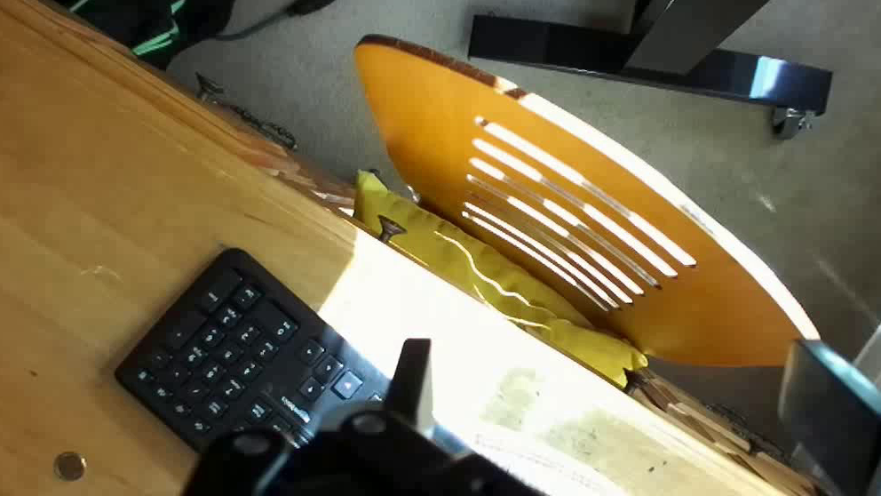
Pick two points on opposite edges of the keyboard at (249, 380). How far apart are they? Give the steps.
Physical size ~ 13.8 cm
Endpoints: (191, 446), (313, 311)
Size in pixels = sqrt((313 - 191)**2 + (446 - 311)**2) = 182 px
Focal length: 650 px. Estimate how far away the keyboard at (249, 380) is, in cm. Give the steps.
Distance = focal length * physical size / size in pixels = 650 * 13.8 / 182 = 49.3 cm
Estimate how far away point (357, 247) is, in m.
0.520
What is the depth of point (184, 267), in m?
0.525
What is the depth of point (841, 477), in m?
0.134
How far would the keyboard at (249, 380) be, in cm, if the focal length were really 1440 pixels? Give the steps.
Distance = focal length * physical size / size in pixels = 1440 * 13.8 / 182 = 109.2 cm
